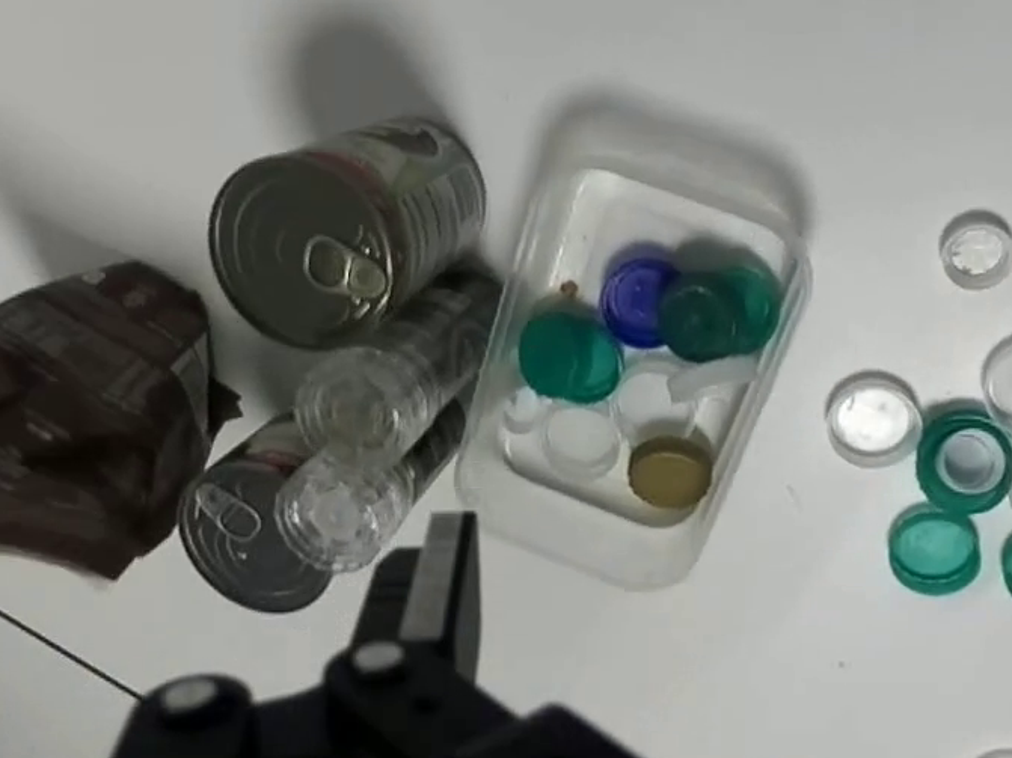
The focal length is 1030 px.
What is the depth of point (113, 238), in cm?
52.6
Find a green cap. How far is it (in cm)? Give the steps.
Pixel: (934, 537)
Endpoints: (889, 550), (979, 550)
Apparent span = 979 - 889 = 90 px
Real span ≈ 3.9 cm
Depth = focal length · real span / apparent span = 1030 · 3.9 / 90 = 44.6 cm
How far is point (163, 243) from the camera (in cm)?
52.0
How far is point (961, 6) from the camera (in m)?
0.387
